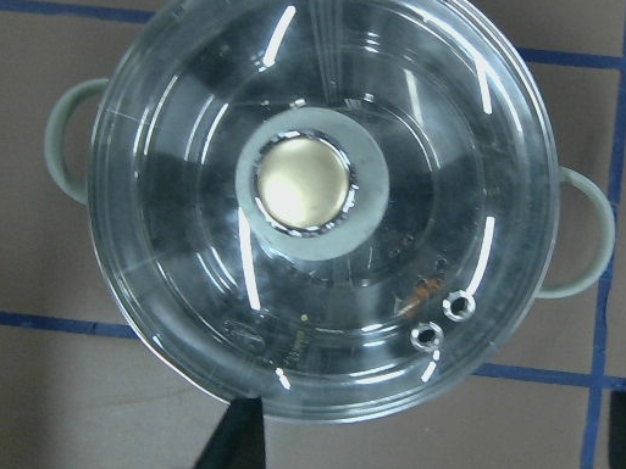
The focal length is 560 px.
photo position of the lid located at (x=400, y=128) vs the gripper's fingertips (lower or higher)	higher
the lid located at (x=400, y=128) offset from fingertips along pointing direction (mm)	197
